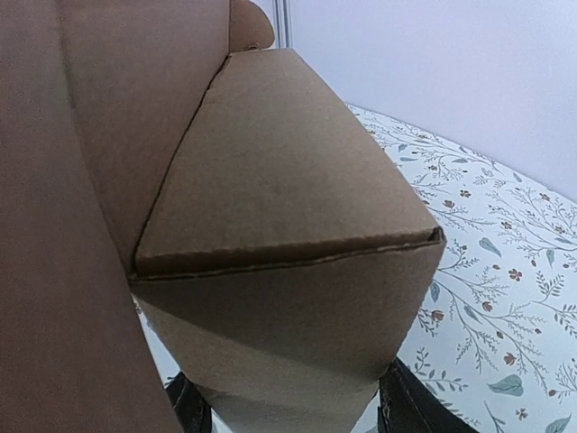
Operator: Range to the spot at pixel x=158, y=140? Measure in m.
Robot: 0.066 metres.
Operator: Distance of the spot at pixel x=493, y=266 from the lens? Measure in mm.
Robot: 267 millimetres.
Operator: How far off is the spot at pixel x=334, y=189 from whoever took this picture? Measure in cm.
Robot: 6.1 centimetres.
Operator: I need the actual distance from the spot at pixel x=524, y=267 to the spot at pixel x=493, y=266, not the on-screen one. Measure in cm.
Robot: 4.1 centimetres.
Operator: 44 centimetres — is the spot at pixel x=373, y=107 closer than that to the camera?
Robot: No.
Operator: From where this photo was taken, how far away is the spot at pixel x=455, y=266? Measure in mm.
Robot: 274 millimetres.
